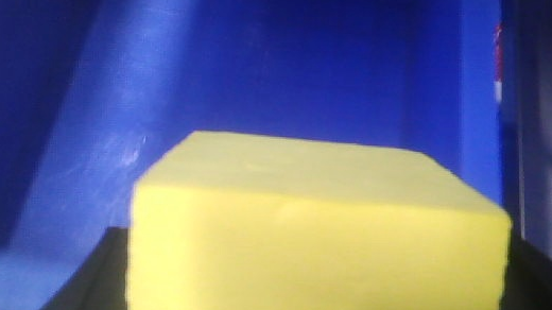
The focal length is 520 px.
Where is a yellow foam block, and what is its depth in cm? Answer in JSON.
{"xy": [314, 274], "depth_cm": 7.4}
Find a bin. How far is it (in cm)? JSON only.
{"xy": [282, 19], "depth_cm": 47.0}
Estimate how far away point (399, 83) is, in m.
0.443
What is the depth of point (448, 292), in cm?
7.5
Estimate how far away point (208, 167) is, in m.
0.084
